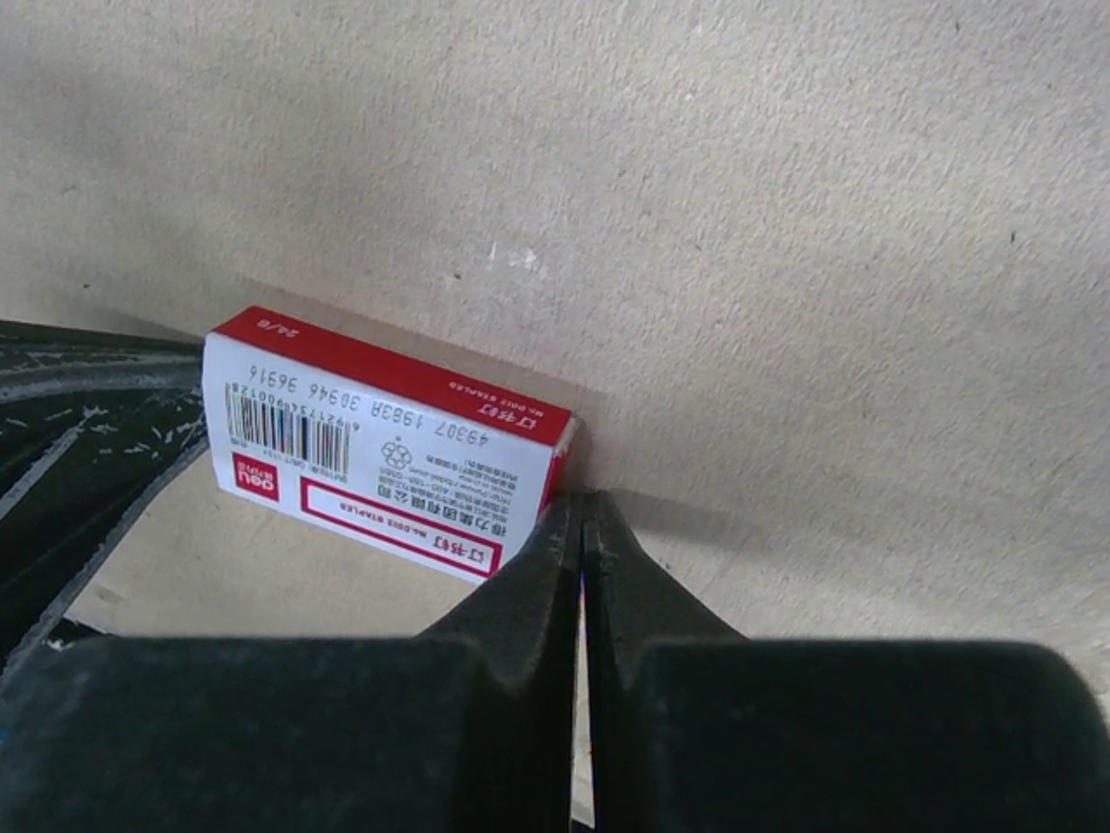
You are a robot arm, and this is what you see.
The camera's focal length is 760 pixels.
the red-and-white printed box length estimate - 2.7 in
